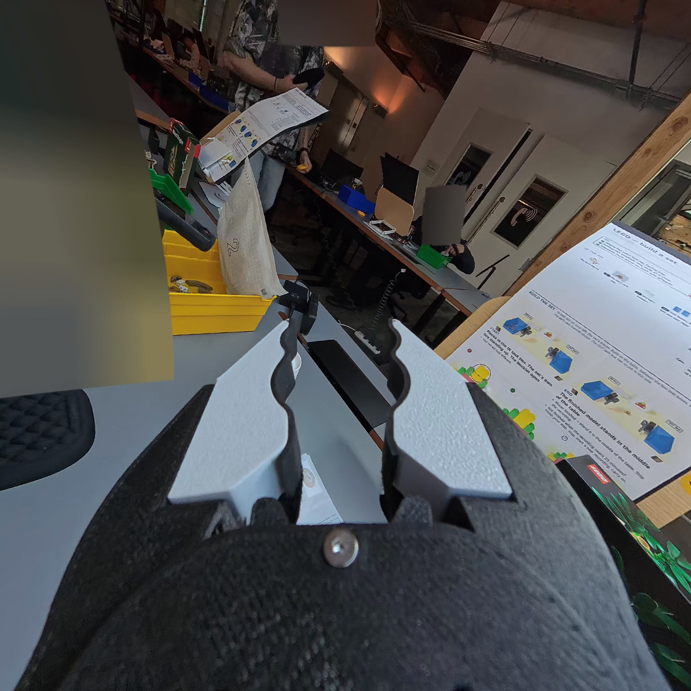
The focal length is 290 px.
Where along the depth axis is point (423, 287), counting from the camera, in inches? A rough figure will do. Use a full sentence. The estimated depth of point (423, 287) from the camera is 76 in.
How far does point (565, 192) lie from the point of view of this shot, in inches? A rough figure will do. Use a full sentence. The range from the camera to point (565, 192) is 143 in.
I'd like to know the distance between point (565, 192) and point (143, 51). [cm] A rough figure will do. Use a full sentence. The 3D distance between point (565, 192) and point (143, 51) comes to 589 cm.
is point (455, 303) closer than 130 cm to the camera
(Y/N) N.
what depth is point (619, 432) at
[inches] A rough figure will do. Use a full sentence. The camera sees point (619, 432) at a depth of 15 in.
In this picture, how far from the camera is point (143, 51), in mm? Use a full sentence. Along the camera's viewing axis, point (143, 51) is 3933 mm out.
